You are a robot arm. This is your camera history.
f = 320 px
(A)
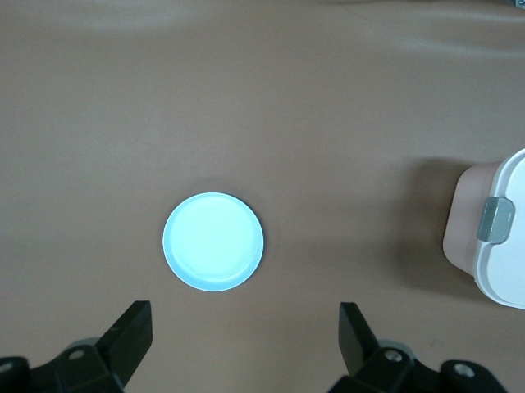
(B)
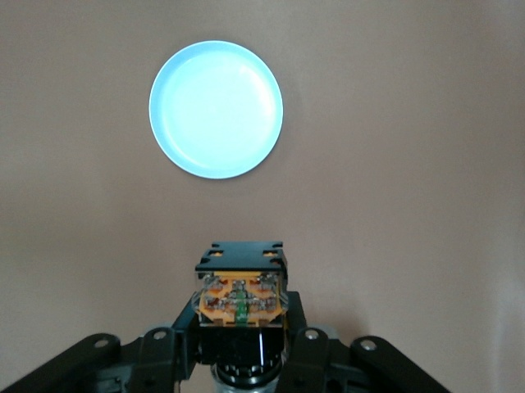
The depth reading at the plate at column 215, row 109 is 455 mm.
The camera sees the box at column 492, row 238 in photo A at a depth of 446 mm.
